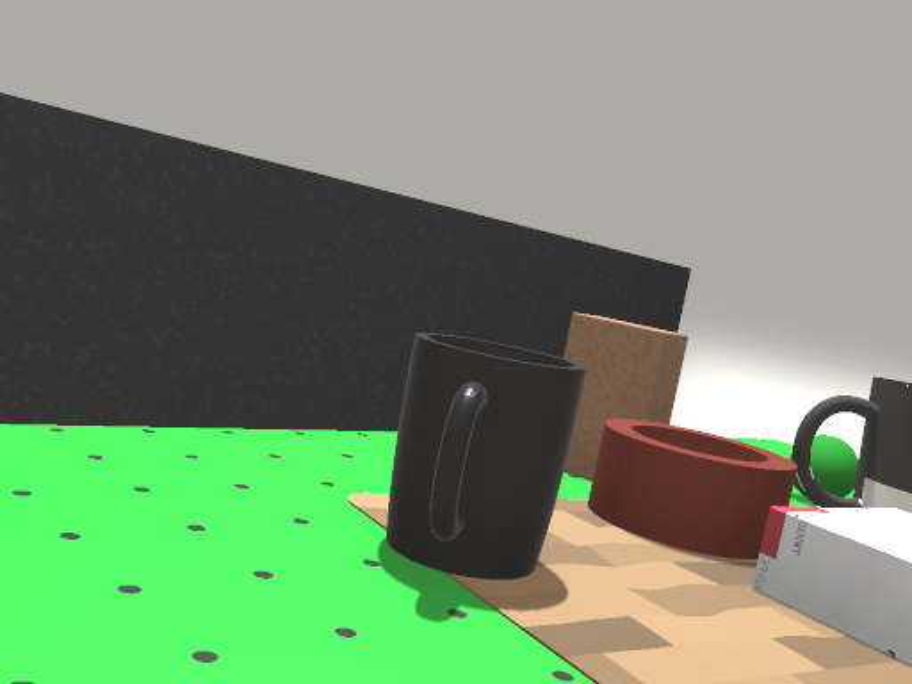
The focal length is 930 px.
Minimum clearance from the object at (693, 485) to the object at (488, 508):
8.9 cm
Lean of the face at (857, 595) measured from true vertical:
0°
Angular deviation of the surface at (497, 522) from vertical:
4°
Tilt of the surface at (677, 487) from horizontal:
90°
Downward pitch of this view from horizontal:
5°
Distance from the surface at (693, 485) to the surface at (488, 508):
15.4 cm
